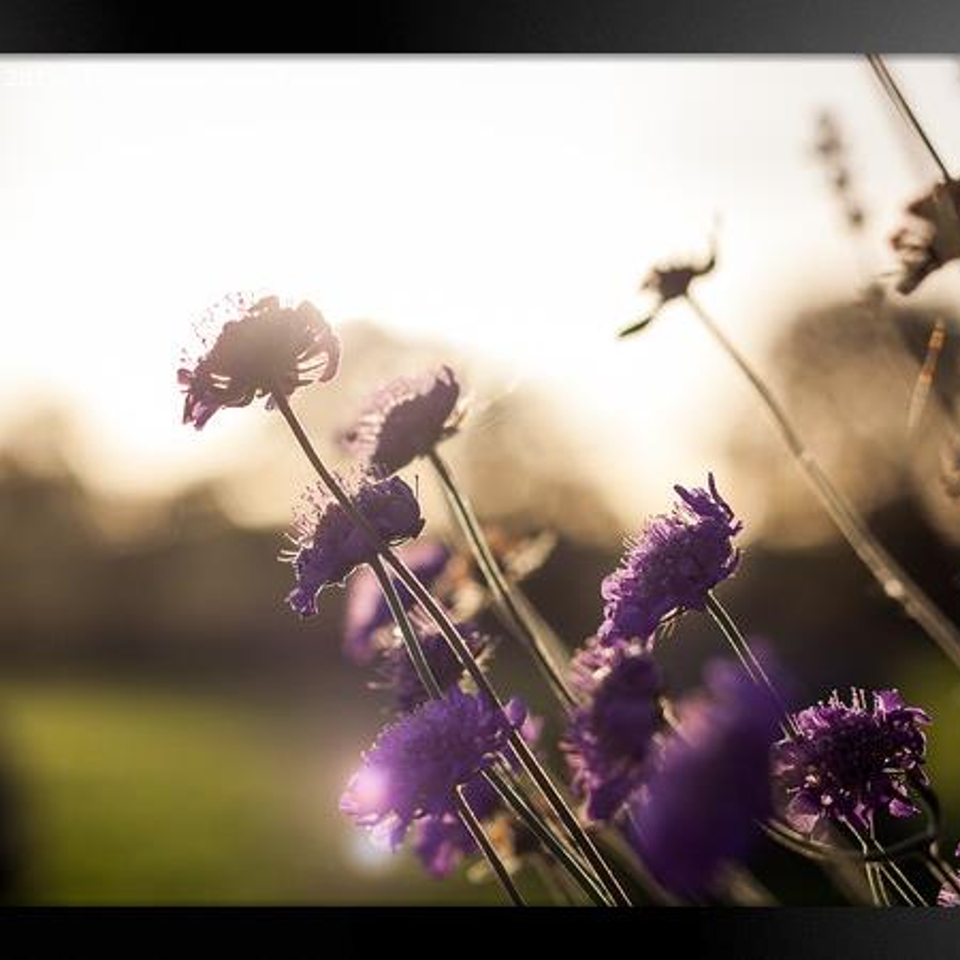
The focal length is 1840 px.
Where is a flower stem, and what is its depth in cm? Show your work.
Position in the image: (451, 641)
Edges: (276, 393), (626, 901)
Size in the image = sqrt((626 - 276)^2 + (901 - 393)^2) = 617 px
Actual size ≈ 13.7 cm
Depth = focal length * actual size / size in the image = 1840 * 13.7 / 617 = 40.9 cm
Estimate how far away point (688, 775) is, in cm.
35.6
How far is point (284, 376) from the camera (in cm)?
44.1
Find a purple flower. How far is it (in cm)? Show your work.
Position in the image: (709, 784)
Edges: (673, 890), (745, 673)
Size in the image = sqrt((745 - 673)^2 + (890 - 673)^2) = 229 px
Actual size ≈ 4.4 cm
Depth = focal length * actual size / size in the image = 1840 * 4.4 / 229 = 35.4 cm
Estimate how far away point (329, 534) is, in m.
0.434
